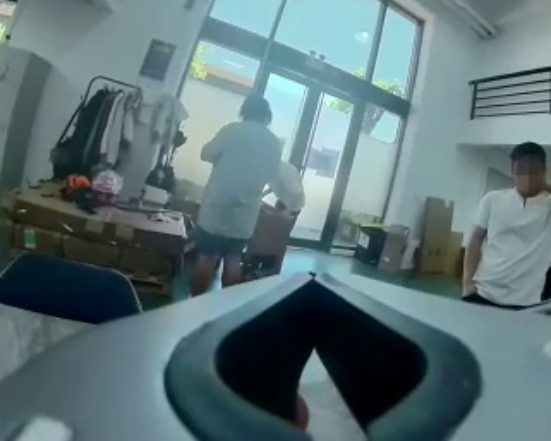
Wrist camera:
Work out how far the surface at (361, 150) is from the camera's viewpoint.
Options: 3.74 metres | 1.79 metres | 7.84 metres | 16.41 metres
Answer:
3.74 metres
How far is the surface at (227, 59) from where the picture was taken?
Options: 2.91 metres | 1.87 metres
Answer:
2.91 metres
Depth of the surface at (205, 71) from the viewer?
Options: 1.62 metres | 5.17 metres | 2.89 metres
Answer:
2.89 metres
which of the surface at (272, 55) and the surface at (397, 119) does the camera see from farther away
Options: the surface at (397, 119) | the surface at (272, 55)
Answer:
the surface at (397, 119)
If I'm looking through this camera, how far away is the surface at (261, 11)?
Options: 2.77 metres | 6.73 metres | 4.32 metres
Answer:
2.77 metres
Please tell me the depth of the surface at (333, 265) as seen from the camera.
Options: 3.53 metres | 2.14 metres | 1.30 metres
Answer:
3.53 metres
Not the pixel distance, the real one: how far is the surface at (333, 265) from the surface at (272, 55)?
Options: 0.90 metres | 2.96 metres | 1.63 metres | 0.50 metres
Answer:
2.96 metres
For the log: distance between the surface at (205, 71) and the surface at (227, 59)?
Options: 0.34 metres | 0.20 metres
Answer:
0.34 metres
